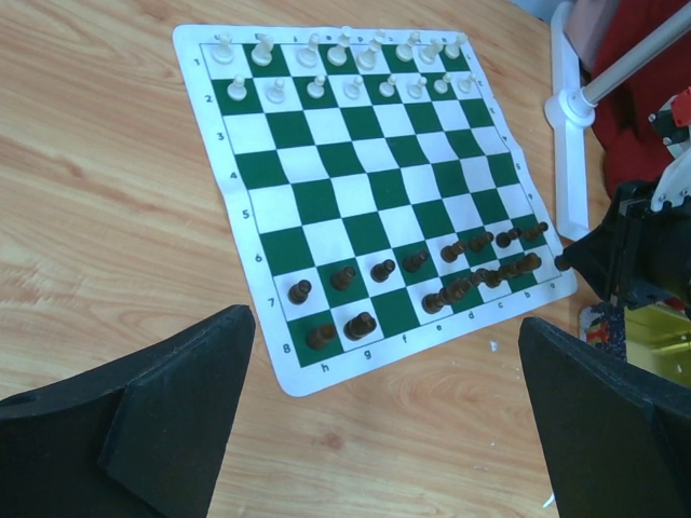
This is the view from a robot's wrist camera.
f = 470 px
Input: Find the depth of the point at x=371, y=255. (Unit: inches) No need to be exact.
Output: 16 in.
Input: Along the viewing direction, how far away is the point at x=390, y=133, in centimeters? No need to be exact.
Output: 46 cm.
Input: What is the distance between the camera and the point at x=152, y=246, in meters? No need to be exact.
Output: 0.35 m.
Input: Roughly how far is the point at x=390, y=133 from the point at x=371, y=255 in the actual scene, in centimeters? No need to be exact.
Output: 13 cm.
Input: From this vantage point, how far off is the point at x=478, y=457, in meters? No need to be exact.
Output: 0.38 m.
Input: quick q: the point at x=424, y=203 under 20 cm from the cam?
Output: No.
